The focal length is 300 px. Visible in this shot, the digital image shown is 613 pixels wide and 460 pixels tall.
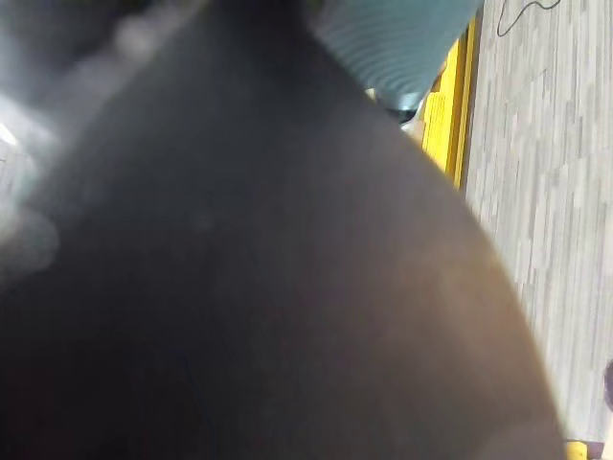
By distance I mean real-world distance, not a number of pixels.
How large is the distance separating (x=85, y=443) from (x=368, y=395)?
0.081 m

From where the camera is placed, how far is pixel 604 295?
2.584 ft

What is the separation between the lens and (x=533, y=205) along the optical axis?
1117 millimetres

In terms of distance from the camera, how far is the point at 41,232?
0.297 feet

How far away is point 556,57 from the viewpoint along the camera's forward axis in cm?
106.3

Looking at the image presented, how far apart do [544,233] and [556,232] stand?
5.6cm

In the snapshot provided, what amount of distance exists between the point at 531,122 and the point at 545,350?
2.836ft

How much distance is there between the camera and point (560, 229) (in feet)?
3.184

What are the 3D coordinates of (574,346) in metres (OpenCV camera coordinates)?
(0.831, 0.301, 0.868)

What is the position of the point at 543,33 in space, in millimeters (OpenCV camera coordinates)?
(983, -819, 1143)

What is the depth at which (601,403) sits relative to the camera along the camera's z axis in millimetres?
753

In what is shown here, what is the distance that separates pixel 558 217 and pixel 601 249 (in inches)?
8.14

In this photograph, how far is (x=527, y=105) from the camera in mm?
1216

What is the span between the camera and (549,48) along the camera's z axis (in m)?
1.103

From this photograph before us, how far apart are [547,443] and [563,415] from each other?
3.696ft

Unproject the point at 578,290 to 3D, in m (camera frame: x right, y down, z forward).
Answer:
(0.848, 0.139, 0.874)

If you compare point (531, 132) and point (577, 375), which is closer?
point (577, 375)

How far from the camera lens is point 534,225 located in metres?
1.098

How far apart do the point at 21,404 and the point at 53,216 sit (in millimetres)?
53
